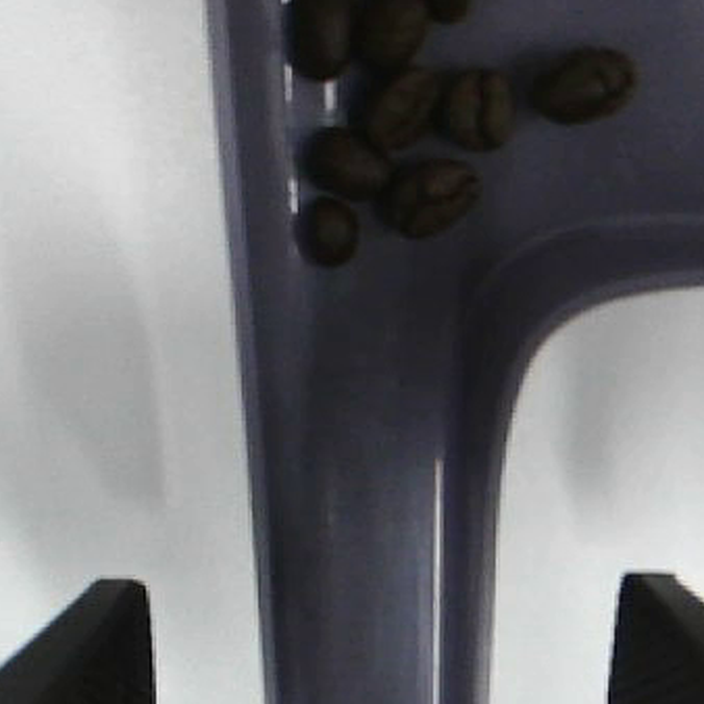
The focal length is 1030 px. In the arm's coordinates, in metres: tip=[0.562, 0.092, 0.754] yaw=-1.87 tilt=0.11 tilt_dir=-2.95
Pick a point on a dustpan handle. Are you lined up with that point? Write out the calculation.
Dustpan handle: pixel (361, 613)
Where the gripper would land: (357, 426)
Error right in the image ≈ 0.001 m
Error up in the image ≈ -0.036 m
Image right, in the arm's axes = (cos(yaw), sin(yaw)) = (cos(-1.87), sin(-1.87)) = (-0.295, -0.956)
Image up, in the arm's axes = (-sin(yaw), cos(yaw)) = (0.956, -0.295)
Move = error right · image right + error up · image up = 0.001 · (-0.295, -0.956) + (-0.036) · (0.956, -0.295) = (-0.035, 0.010) m
New position = tip + move = (0.562, 0.092) + (-0.035, 0.010) = (0.527, 0.102) m
Length of the move = √((-0.035)² + 0.010²) = 0.036 m
Lined up (within 0.02 m)? 0.036 ≥ 0.02, so no
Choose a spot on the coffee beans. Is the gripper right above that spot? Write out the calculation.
Coffee beans: pixel (405, 103)
Where the gripper would land: (357, 426)
Error right in the image ≈ 0.006 m
Error up in the image ≈ 0.053 m
Image right, in the arm's axes = (cos(yaw), sin(yaw)) = (cos(-1.87), sin(-1.87)) = (-0.295, -0.956)
Image up, in the arm's axes = (-sin(yaw), cos(yaw)) = (0.956, -0.295)
Move = error right · image right + error up · image up = 0.006 · (-0.295, -0.956) + 0.053 · (0.956, -0.295) = (0.049, -0.021) m
New position = tip + move = (0.562, 0.092) + (0.049, -0.021) = (0.611, 0.071) m
Length of the move = √(0.049² + (-0.021)²) = 0.053 m
Lined up (within 0.02 m)? 0.053 ≥ 0.02, so no
